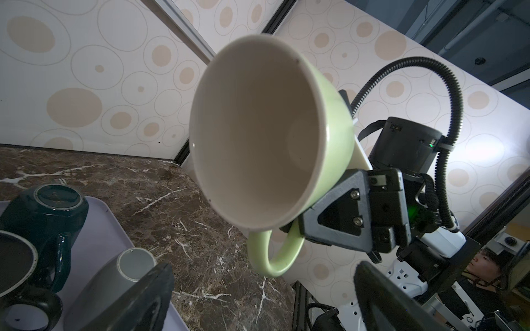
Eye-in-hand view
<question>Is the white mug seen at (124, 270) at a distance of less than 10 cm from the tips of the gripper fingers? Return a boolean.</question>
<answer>false</answer>
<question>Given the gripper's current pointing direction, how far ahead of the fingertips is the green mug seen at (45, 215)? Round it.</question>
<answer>around 12 cm</answer>
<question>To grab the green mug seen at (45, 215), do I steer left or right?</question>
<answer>left</answer>
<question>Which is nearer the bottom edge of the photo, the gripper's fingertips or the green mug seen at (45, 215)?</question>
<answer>the gripper's fingertips</answer>
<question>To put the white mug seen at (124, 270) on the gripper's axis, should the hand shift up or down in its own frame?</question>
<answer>down</answer>
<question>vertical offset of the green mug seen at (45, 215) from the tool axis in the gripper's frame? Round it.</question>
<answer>down: 6 cm</answer>
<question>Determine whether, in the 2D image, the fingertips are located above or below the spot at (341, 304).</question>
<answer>above</answer>
